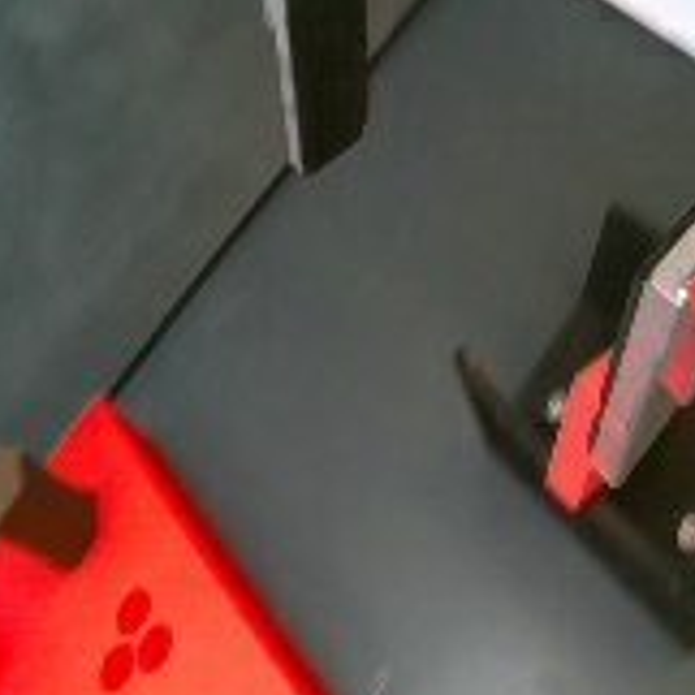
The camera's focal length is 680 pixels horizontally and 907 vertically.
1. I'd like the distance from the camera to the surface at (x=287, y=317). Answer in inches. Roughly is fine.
About 17 inches.
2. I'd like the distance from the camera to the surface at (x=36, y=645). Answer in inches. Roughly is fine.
About 13 inches.
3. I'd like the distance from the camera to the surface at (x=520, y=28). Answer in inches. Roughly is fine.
About 17 inches.
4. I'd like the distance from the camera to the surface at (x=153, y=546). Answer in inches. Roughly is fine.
About 13 inches.
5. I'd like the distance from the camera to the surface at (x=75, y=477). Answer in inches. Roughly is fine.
About 15 inches.
